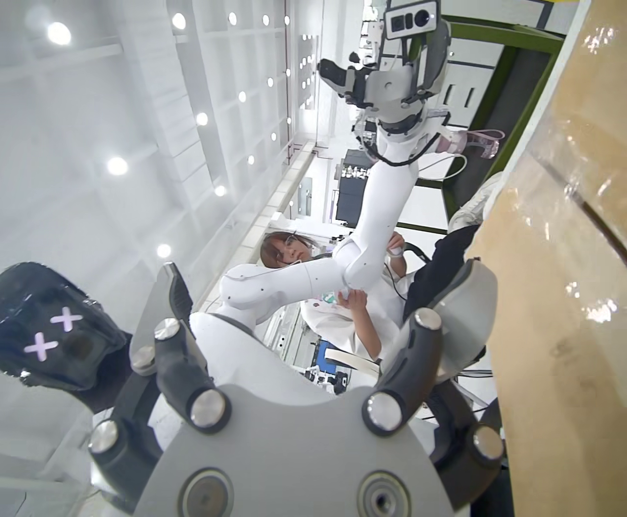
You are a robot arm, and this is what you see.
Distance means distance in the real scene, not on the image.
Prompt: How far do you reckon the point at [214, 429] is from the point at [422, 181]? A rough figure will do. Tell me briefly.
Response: Close to 1.32 m.

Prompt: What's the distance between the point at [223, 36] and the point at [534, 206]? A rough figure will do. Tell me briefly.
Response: ~5.84 m

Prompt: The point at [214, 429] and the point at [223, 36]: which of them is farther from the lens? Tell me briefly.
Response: The point at [223, 36], by depth.

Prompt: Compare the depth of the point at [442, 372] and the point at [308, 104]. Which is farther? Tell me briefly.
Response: The point at [308, 104] is further away.

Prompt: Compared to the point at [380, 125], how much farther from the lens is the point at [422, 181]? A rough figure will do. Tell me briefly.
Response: The point at [422, 181] is farther by 0.81 m.

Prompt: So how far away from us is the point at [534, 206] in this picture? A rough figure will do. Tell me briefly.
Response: Approximately 0.14 m.

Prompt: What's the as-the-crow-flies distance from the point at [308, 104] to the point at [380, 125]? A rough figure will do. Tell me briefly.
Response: About 6.91 m, straight-line.

